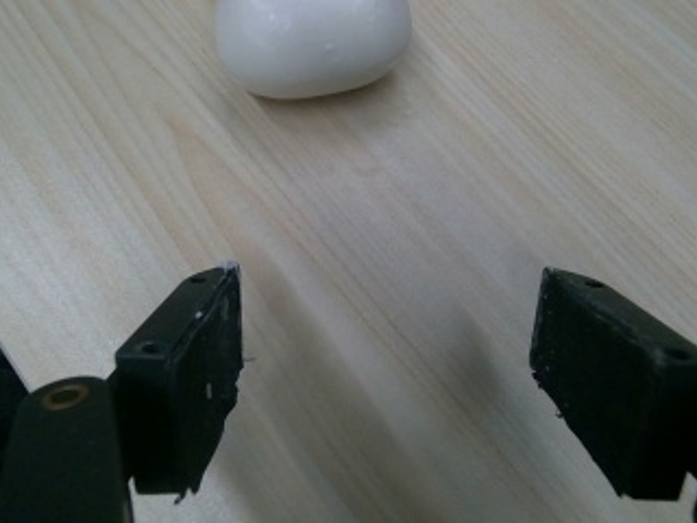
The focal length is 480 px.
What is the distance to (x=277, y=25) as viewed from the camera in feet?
0.36

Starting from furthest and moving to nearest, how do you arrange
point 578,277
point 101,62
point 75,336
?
1. point 101,62
2. point 75,336
3. point 578,277

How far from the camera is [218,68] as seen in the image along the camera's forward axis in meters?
0.14

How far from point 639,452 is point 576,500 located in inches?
2.18

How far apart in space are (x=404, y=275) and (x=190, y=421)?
71 mm

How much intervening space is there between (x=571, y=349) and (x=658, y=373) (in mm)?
19

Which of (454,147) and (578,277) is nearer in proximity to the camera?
(578,277)

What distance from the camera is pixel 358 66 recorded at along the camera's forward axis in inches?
4.58

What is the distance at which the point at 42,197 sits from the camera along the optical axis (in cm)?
12.6

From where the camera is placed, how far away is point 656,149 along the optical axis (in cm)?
13.6

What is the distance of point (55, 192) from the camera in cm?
12.7

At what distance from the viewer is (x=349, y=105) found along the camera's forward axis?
0.449ft

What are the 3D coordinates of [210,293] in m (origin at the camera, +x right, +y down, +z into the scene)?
(-0.023, 0.005, 0.080)

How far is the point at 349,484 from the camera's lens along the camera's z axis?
0.364ft

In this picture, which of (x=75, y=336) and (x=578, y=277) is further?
(x=75, y=336)

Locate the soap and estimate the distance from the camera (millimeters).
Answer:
[314, 44], 112 millimeters

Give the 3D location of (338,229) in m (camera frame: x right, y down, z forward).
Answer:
(-0.003, -0.008, 0.127)

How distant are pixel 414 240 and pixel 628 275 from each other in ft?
0.19
